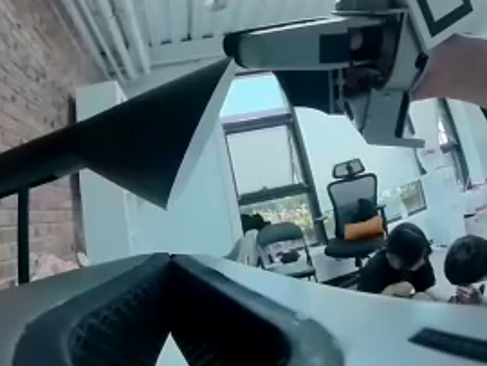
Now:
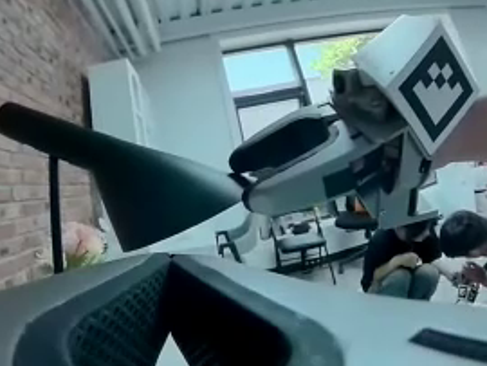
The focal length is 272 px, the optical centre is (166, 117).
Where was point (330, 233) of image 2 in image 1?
[320, 261]
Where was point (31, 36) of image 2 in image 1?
[18, 54]
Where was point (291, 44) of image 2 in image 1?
hidden
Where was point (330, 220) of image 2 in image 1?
[320, 248]
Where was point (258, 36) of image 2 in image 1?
hidden
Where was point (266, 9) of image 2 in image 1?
hidden
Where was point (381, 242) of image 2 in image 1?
[373, 270]
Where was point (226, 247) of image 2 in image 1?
hidden
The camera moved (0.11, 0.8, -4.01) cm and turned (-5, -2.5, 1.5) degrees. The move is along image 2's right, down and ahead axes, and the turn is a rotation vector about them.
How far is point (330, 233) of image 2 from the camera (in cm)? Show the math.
In image 1: (320, 261)
Lens distortion: too large to triangulate
Depth ≈ 236.2 cm
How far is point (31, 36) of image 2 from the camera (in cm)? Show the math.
In image 1: (18, 54)
Lens distortion: too large to triangulate
Depth ≈ 116.2 cm
